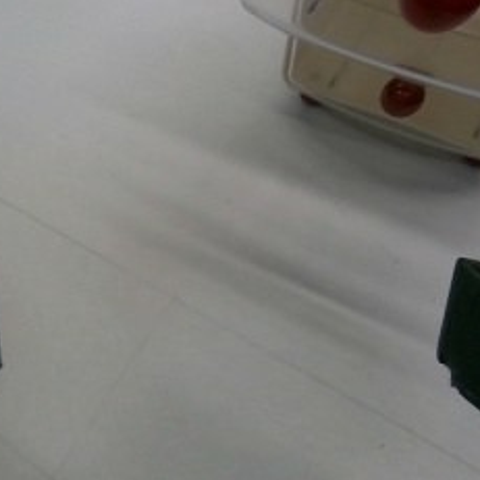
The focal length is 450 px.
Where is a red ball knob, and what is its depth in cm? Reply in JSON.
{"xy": [402, 98], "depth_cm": 19.1}
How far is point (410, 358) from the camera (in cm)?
19.5
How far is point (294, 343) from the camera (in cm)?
20.2
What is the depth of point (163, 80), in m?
0.29
